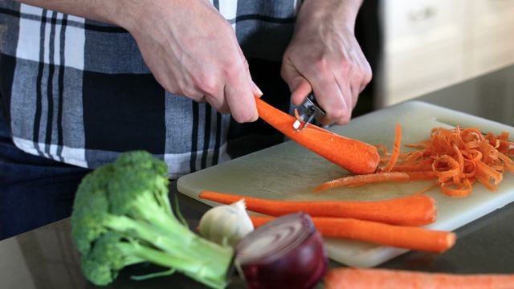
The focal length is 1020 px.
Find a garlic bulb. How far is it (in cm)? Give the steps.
Location: (226, 223)
Edges: (200, 229), (249, 217)
Size in the image = √((249 - 200)² + (229 - 217)²) = 50 px
Real size ≈ 4.0 cm
Distance = focal length · real size / size in the image = 1020 · 4.0 / 50 = 81.6 cm
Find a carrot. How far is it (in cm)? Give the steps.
Location: (342, 209)
Edges: (199, 196), (435, 213)
Size in the image = √((435 - 199)² + (213 - 196)²) = 237 px
Real size ≈ 19.8 cm
Distance = focal length · real size / size in the image = 1020 · 19.8 / 237 = 85.2 cm
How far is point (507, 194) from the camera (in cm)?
91.1
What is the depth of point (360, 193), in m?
0.933
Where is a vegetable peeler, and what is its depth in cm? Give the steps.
Location: (307, 113)
Edges: (295, 128), (316, 102)
Size in the image = √((316 - 295)² + (128 - 102)²) = 33 px
Real size ≈ 3.4 cm
Distance = focal length · real size / size in the image = 1020 · 3.4 / 33 = 105.1 cm
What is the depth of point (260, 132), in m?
1.143
